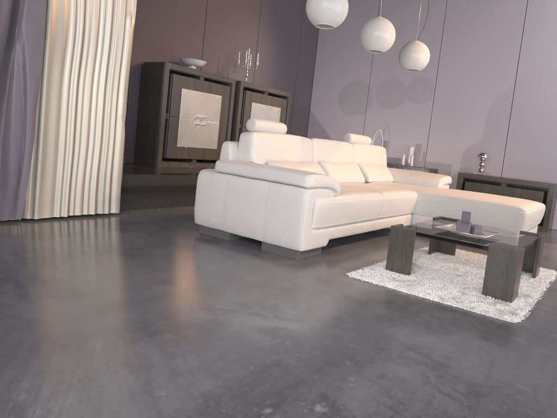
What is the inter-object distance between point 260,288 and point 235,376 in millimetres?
872

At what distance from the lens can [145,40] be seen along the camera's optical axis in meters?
5.11

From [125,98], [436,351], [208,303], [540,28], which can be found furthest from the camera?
[540,28]

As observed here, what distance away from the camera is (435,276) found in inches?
112

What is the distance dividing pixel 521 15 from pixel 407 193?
3441 mm

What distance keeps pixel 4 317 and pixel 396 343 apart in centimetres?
141

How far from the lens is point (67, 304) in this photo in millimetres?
1851

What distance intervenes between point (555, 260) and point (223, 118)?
3648 millimetres

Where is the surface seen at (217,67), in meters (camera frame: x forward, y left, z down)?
(6.02, 0.76, -1.47)

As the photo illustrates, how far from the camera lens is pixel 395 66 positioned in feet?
22.8

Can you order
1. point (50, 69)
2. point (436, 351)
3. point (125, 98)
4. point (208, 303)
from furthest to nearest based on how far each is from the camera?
point (125, 98), point (50, 69), point (208, 303), point (436, 351)

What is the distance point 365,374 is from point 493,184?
5.15 metres

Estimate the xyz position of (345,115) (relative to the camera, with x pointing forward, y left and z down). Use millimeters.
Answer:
(7441, -1037, -1081)

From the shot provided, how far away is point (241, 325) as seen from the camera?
72.0 inches

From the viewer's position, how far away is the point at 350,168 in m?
4.39

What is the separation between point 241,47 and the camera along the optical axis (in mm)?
6322

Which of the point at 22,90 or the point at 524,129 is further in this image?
the point at 524,129

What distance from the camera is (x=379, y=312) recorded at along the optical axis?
7.04 feet

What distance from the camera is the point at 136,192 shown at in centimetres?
406

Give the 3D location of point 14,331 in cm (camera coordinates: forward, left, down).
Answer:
(157, 86, 48)

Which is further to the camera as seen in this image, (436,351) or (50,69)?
(50,69)

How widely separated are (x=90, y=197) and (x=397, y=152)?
4640mm
